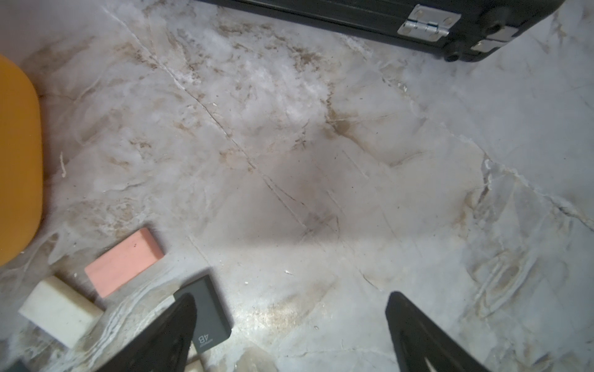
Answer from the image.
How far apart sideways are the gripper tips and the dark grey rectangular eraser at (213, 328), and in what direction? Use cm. Left by 5.7 cm.
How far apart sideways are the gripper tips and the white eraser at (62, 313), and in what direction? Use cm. Left by 15.8 cm.
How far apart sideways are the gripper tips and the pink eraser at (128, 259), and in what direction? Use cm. Left by 11.7 cm.
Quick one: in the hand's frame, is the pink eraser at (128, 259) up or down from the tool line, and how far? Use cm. Down by 2.2 cm.
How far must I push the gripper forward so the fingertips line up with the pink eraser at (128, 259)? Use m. 0.047 m.
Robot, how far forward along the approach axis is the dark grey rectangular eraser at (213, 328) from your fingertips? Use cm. 2.8 cm.
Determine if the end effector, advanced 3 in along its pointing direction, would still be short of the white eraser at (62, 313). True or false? False.
